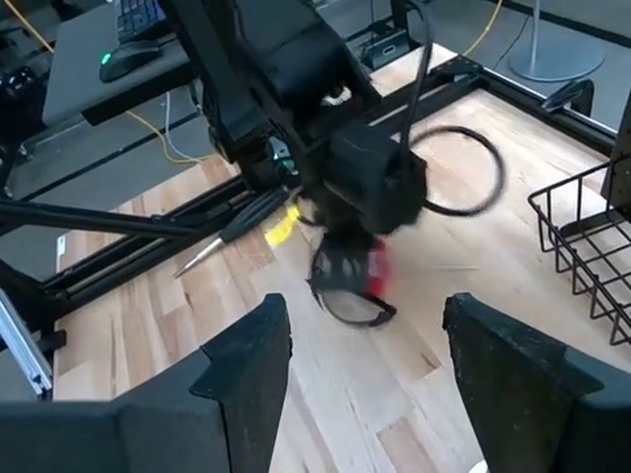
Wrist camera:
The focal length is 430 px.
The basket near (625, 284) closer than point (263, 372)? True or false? False
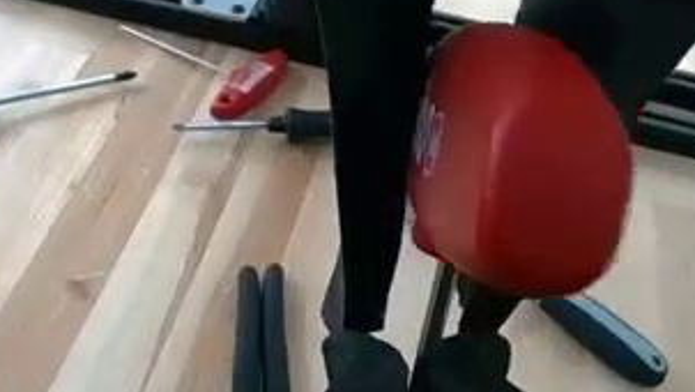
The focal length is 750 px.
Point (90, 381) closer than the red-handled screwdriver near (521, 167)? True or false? False
